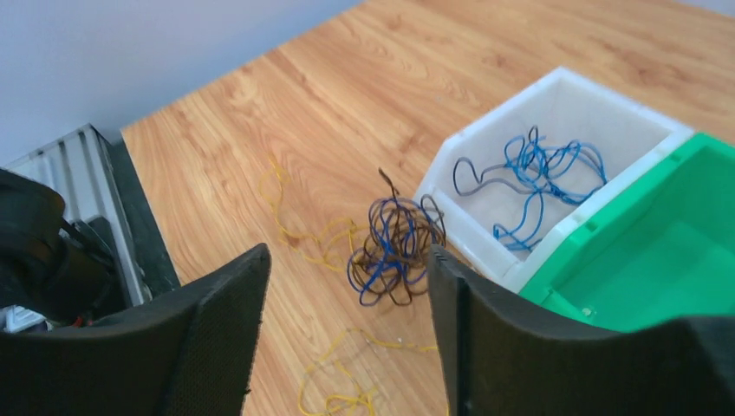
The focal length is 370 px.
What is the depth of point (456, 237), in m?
0.307
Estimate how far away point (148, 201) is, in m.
0.446
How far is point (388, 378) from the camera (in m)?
0.285
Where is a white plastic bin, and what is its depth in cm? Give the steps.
Pixel: (577, 110)
Edge pixels: (451, 243), (618, 93)
Size in the image = sqrt((618 - 451)**2 + (243 - 93)**2) = 224 px
Actual size ~ 18.8 cm
Depth = focal length * actual size / size in the image = 370 * 18.8 / 224 = 31.1 cm
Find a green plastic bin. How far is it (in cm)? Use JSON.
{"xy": [639, 270], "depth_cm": 29.6}
